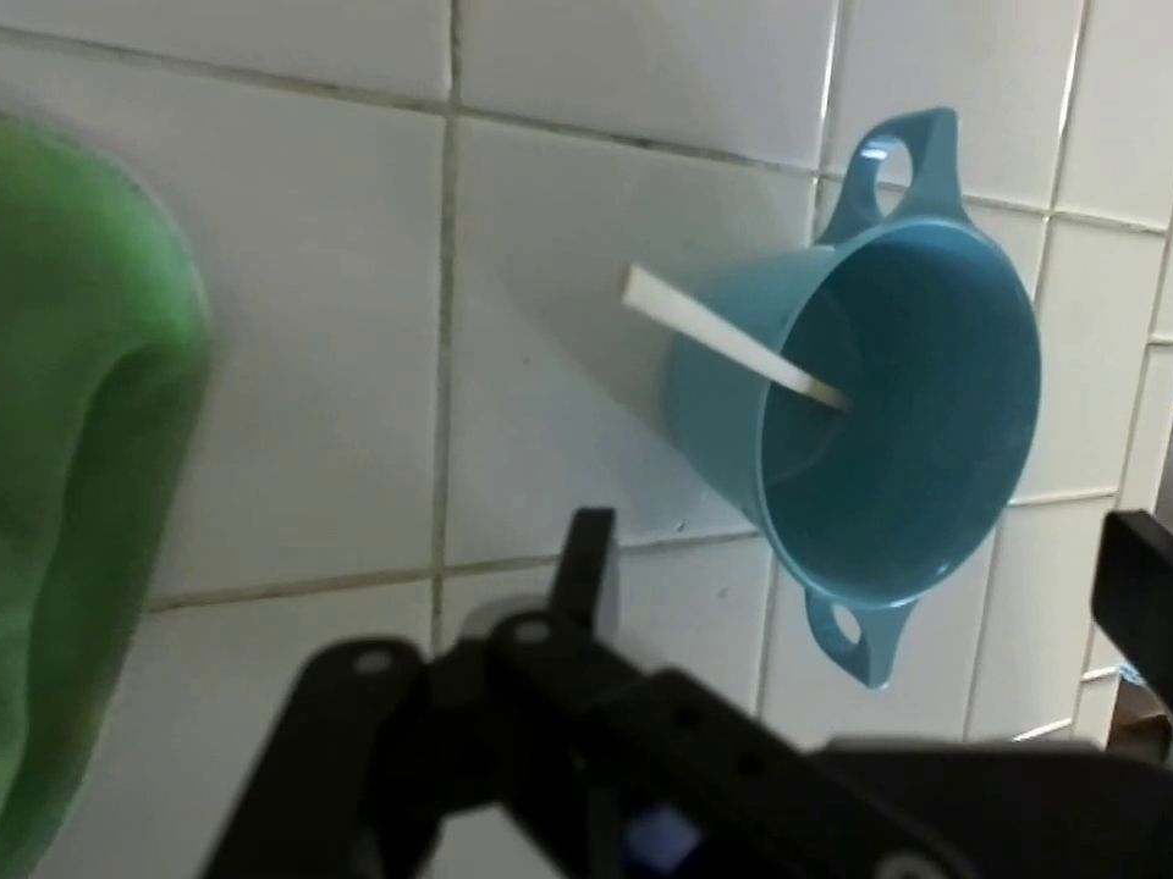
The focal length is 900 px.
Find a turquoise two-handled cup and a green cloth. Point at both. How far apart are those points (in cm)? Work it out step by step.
Turquoise two-handled cup: pixel (870, 486), depth ~ 26.5 cm
Green cloth: pixel (56, 303), depth ~ 16.0 cm
Offset in the image plane ~ 17.0 cm
Depth offset = 26.5 - 16.0 = 10.5 cm
Straight-line distance = sqrt(offset in the image plane**2 + depth offset**2) = sqrt(17.0**2 + 10.5**2) = 20.0 cm
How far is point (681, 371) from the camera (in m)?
0.24
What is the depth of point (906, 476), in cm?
25.9
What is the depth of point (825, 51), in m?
0.26
